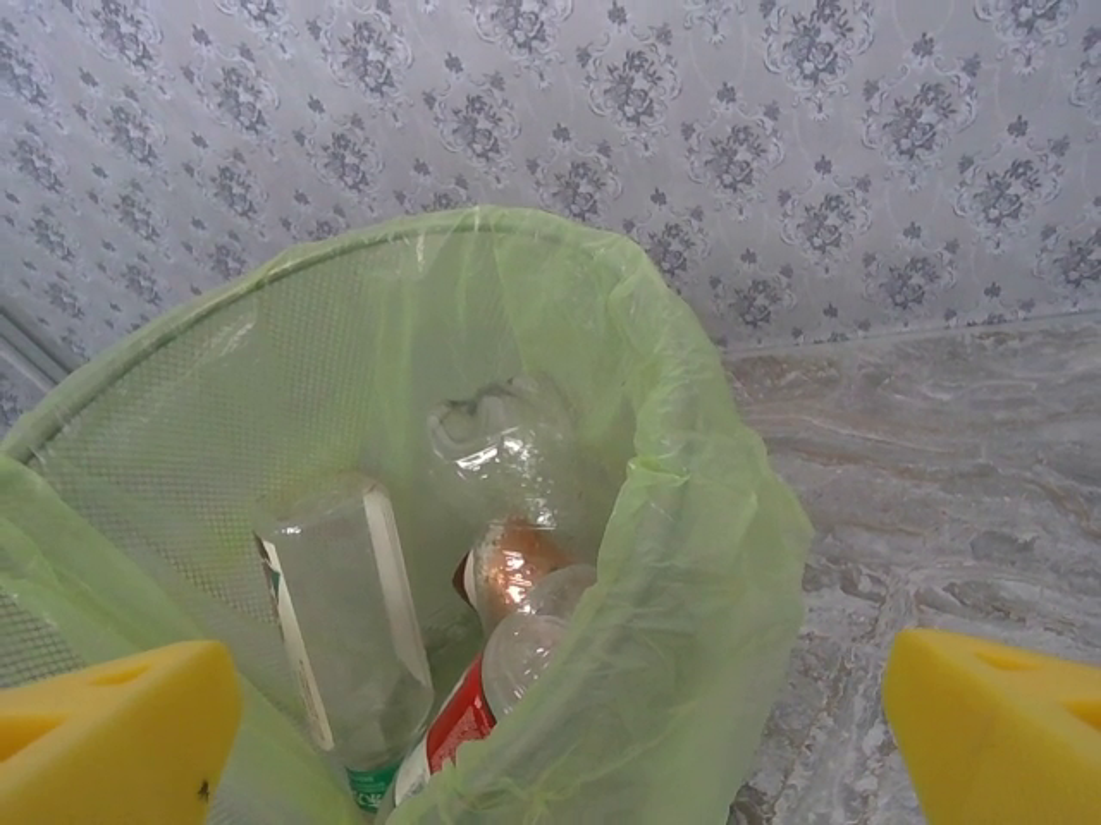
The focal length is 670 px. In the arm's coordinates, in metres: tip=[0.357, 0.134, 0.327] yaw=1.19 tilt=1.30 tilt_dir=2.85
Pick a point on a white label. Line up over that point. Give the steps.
White label: pixel (288, 623)
Spot straight below the gripper: (626, 762)
Gap right in the image ≈ -0.181 m
Gap up in the image ≈ 0.125 m
Image right, in the arm's axes = (cos(yaw), sin(yaw)) = (cos(1.19), sin(1.19)) = (0.372, 0.928)
Image up, in the arm's axes = (-sin(yaw), cos(yaw)) = (-0.928, 0.372)
Move = gap right × image right + gap up × image up = -0.181 × (0.372, 0.928) + 0.125 × (-0.928, 0.372) = (-0.183, -0.121) m
Goal = tip + move = (0.357, 0.134) + (-0.183, -0.121) = (0.174, 0.013) m
Distance to move = √((-0.183)² + (-0.121)²) = 0.219 m
Lined up before the move (within 0.02 m)? 0.219 ≥ 0.02, so no
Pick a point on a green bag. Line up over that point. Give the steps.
Green bag: pixel (303, 370)
Spot straight below the gripper: (626, 762)
Gap right in the image ≈ -0.146 m
Gap up in the image ≈ 0.206 m
Image right, in the arm's axes = (cos(yaw), sin(yaw)) = (cos(1.19), sin(1.19)) = (0.372, 0.928)
Image up, in the arm's axes = (-sin(yaw), cos(yaw)) = (-0.928, 0.372)
Move = gap right × image right + gap up × image up = -0.146 × (0.372, 0.928) + 0.206 × (-0.928, 0.372) = (-0.245, -0.059) m
Goal = tip + move = (0.357, 0.134) + (-0.245, -0.059) = (0.112, 0.075) m
Distance to move = √((-0.245)² + (-0.059)²) = 0.252 m
Lined up before the move (within 0.02 m)? 0.252 ≥ 0.02, so no
